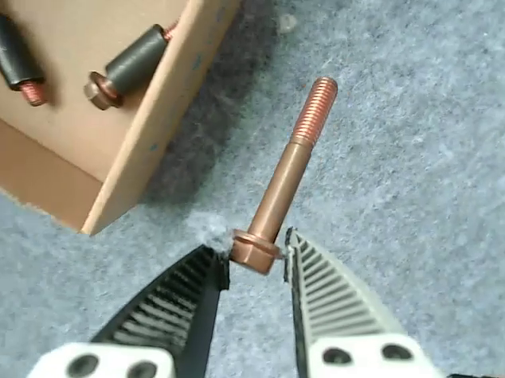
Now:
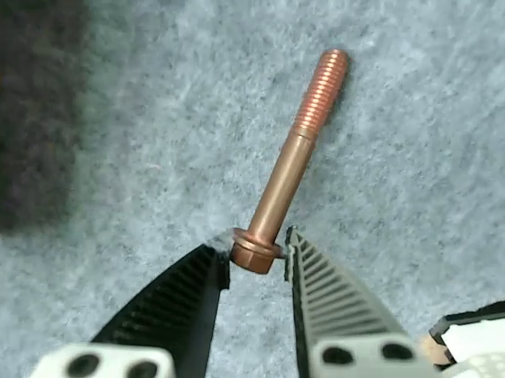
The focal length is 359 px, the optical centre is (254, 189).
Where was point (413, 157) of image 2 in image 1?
[439, 224]
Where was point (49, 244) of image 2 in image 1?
[171, 220]
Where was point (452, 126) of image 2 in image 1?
[471, 208]
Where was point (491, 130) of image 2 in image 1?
[500, 219]
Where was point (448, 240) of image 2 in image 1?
[459, 301]
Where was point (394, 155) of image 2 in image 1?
[426, 219]
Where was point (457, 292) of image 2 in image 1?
[462, 353]
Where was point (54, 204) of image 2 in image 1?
[188, 192]
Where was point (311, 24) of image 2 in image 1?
[385, 119]
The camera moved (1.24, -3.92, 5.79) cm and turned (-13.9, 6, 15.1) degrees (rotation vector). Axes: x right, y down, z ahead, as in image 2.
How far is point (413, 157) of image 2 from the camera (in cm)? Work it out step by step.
In image 1: (439, 224)
Lens distortion: small
Corrected for the turn = (439, 224) rotated by (13.9, -6, -15.1) degrees = (389, 94)
Shift in y = 94 - 157 = -63 px
Pixels from centre = 94 - 189 = -95 px
Depth = (focal length × move down - pixels from centre × move ahead) / shift = (359 × (-3.92) - (-95) × 5.79) / (-63) = (-1407.28 - (-550.05)) / (-63) = -857.23 / (-63) = 13.6 cm
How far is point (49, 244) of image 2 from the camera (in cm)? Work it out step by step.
In image 1: (171, 220)
Lens distortion: small
Corrected for the turn = (171, 220) rotated by (13.9, -6, -15.1) degrees = (130, 159)
Shift in y = 159 - 244 = -85 px
Pixels from centre = 159 - 189 = -30 px
Depth = (focal length × move down - pixels from centre × move ahead) / shift = (359 × (-3.92) - (-30) × 5.79) / (-85) = (-1407.28 - (-173.7)) / (-85) = -1233.58 / (-85) = 14.5 cm
